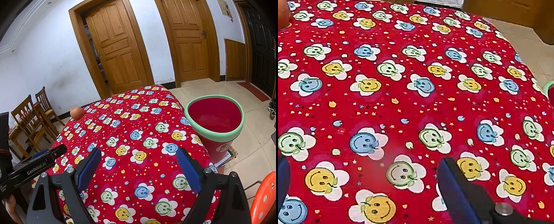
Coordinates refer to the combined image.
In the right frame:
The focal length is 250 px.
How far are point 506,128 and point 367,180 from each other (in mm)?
186

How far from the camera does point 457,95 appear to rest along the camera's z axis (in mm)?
327

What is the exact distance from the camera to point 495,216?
0.251ft

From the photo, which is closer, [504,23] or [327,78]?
[327,78]

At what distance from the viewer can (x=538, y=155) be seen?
289 millimetres

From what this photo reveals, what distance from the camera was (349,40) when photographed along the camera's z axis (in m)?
0.365

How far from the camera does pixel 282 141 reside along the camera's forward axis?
22.2 centimetres

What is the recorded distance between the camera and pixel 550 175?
0.884ft

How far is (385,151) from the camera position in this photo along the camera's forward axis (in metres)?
0.243

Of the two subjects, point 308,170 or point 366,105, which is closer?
point 308,170

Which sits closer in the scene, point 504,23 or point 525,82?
point 525,82

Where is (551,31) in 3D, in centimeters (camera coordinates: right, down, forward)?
(123.3, -66.7, 192.5)

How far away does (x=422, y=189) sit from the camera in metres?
0.223

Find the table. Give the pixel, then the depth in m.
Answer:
(362,110), 0.274 m

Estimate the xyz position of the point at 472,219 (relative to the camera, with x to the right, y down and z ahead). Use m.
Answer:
(0.020, 0.035, 0.077)

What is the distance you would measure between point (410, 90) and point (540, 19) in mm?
2212

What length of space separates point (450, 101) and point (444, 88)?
0.088 ft

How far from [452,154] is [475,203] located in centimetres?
18.0
